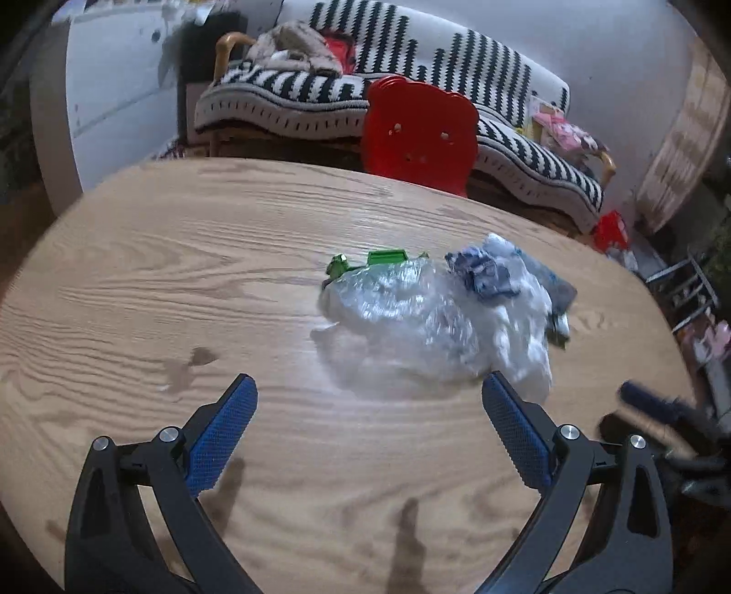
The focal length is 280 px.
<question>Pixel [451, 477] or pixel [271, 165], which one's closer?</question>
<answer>pixel [451, 477]</answer>
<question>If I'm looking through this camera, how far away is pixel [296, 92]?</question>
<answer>67.5 centimeters</answer>
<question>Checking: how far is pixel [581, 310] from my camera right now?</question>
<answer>28.7 centimeters</answer>
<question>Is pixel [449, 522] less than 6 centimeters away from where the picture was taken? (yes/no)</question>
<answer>no</answer>
